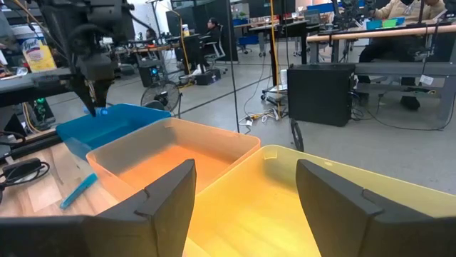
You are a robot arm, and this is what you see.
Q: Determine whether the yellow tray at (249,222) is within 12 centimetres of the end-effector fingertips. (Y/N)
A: N.
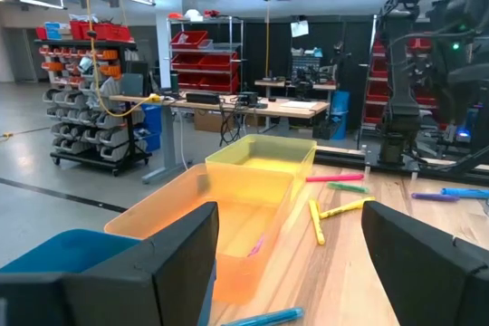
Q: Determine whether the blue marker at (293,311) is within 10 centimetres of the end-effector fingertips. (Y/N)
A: N.
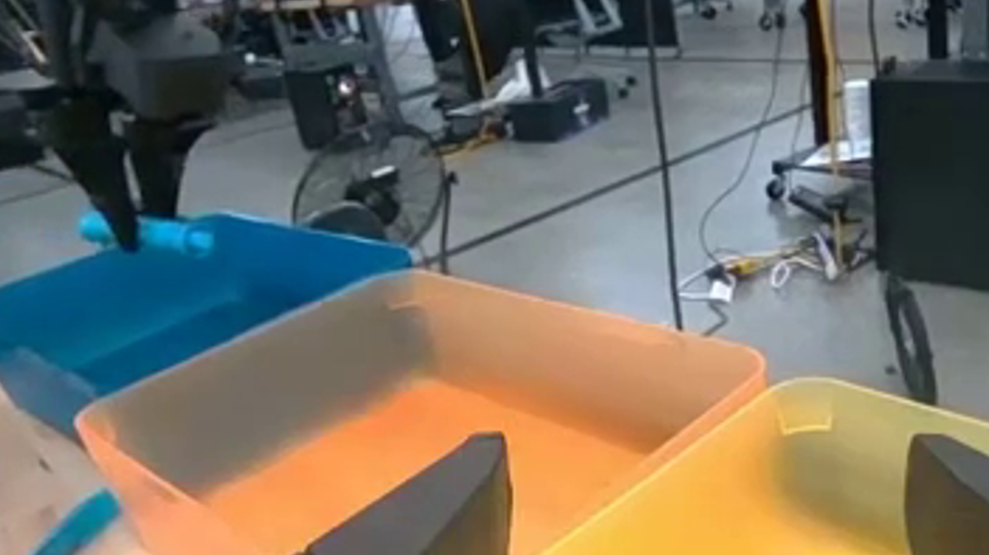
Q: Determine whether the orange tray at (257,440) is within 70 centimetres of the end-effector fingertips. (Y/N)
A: Y.
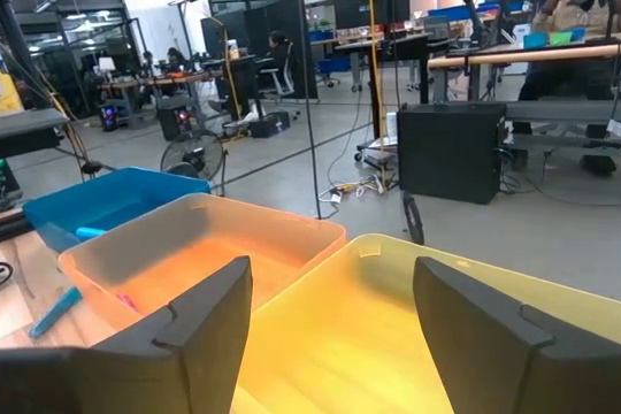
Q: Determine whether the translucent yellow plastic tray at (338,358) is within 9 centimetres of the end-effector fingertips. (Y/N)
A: N.
